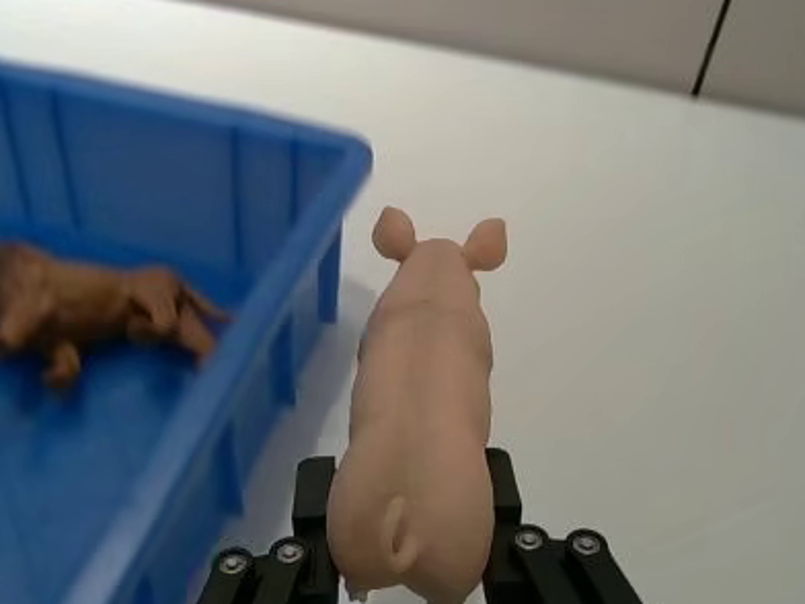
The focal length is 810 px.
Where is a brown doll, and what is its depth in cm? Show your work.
Position in the image: (48, 305)
Edge pixels: (70, 384), (90, 264)
Apparent size = sqrt((90 - 70)^2 + (384 - 264)^2) = 122 px
Real size: about 4.3 cm
Distance from the camera = focal length * real size / apparent size = 810 * 4.3 / 122 = 28.5 cm
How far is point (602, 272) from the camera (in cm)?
36.8
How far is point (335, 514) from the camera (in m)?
0.147
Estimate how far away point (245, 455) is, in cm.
25.2
